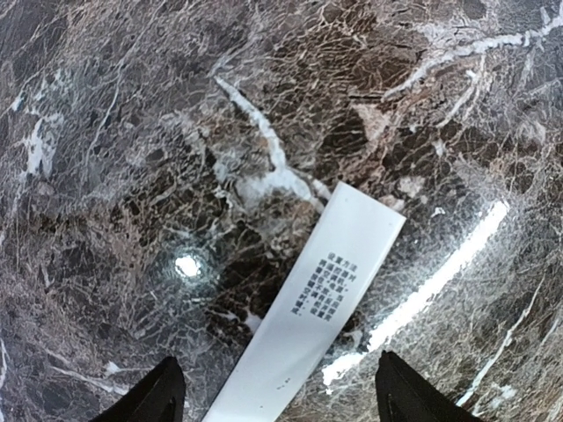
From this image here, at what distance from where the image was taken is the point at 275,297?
113 millimetres

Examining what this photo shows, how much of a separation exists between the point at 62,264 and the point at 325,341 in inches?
4.84

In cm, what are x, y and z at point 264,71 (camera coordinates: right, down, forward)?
(-0.4, -5.3, 10.6)

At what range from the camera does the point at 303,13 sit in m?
0.10

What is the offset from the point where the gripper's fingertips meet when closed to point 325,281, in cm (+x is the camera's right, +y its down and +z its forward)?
(1.6, -2.9, 1.4)

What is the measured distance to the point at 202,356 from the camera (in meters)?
0.12

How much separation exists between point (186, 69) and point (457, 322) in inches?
6.18

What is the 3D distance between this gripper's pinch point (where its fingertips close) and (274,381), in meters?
0.03

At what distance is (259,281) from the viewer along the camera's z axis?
0.372 ft

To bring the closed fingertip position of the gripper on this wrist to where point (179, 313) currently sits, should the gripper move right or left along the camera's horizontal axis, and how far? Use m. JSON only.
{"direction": "left", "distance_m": 0.041}

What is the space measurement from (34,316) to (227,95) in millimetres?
151

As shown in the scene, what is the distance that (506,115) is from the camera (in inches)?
4.04

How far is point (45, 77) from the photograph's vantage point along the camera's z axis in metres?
0.11

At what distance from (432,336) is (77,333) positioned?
167 mm

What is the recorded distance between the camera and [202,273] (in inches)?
4.49

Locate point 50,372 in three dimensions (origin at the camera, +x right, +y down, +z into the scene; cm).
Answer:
(-12.9, 9.3, 12.4)

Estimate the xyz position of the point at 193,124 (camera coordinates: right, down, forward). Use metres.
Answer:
(-0.031, -0.033, 0.109)

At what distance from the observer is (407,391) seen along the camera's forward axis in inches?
2.61

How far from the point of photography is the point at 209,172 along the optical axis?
0.11 m

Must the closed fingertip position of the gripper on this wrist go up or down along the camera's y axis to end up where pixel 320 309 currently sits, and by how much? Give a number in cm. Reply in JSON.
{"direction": "up", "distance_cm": 1.8}

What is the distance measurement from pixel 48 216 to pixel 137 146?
5.9cm

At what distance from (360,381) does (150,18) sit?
18.4cm
